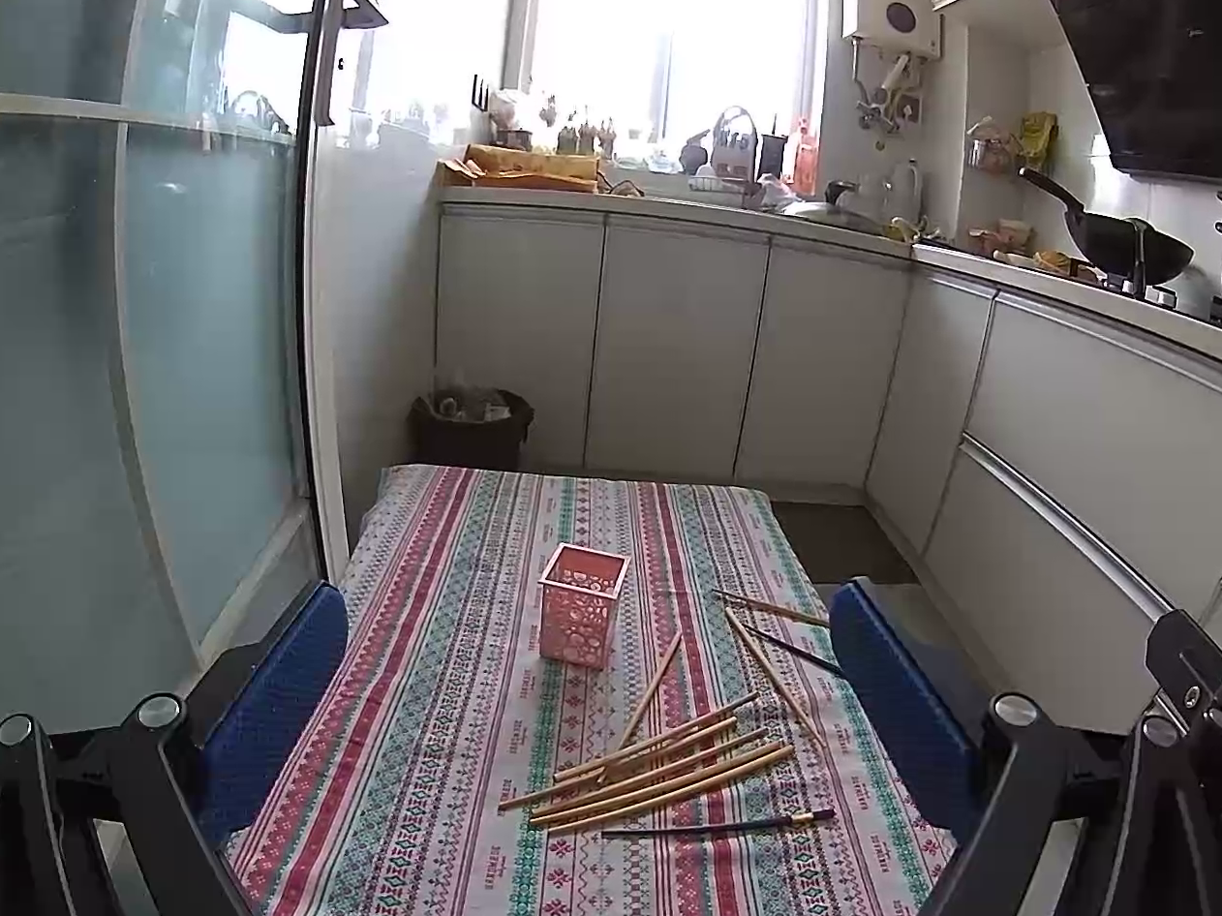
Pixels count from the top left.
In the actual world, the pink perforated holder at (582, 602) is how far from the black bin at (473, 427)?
roughly 76.0 cm
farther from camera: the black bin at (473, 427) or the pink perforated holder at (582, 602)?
The black bin is further.
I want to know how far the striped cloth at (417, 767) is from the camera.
About 42.9 cm from the camera.
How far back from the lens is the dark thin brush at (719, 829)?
39.6 cm from the camera.
